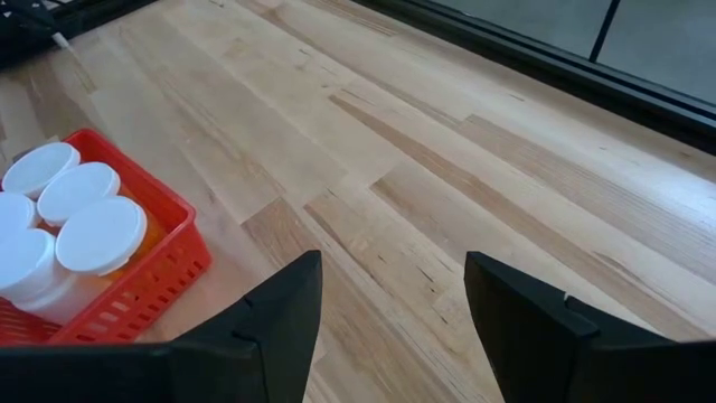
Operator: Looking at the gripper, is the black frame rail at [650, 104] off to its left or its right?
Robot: right
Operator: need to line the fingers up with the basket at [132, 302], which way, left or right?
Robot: left
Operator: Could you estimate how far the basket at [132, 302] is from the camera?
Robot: 20.2 centimetres
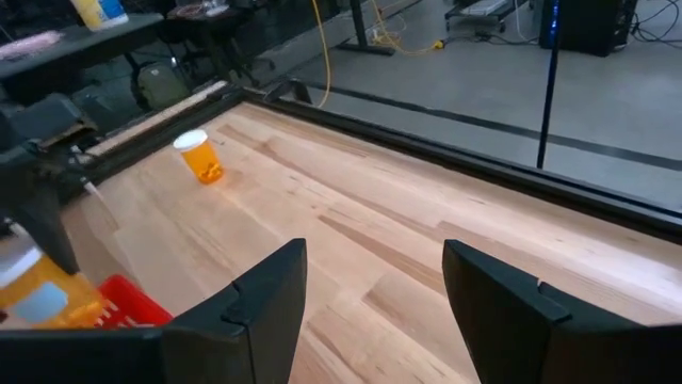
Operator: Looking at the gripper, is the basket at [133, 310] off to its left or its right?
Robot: left
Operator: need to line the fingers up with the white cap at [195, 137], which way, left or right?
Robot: left
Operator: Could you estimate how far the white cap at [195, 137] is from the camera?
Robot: 47.5 centimetres
